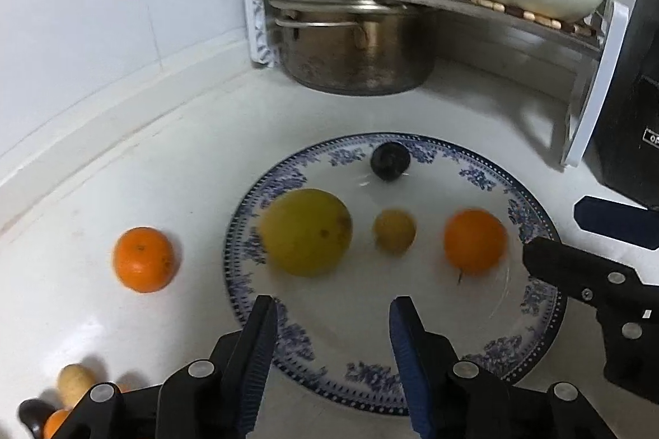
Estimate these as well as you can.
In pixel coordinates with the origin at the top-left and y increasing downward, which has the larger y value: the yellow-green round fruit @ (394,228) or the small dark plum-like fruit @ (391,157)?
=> the yellow-green round fruit
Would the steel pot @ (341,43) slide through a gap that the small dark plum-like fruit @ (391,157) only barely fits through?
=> no
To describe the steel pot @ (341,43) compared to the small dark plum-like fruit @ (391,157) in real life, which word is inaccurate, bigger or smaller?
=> smaller
